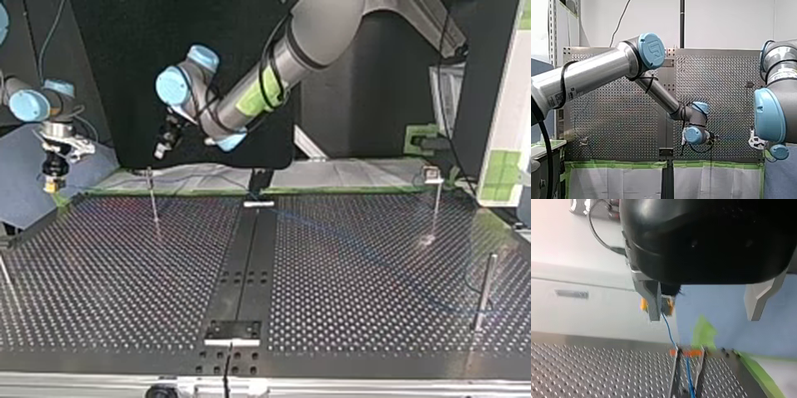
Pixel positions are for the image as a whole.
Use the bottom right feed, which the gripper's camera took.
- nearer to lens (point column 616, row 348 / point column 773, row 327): point column 616, row 348
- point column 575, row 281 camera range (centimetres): 106.2
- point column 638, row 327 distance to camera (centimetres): 111.4
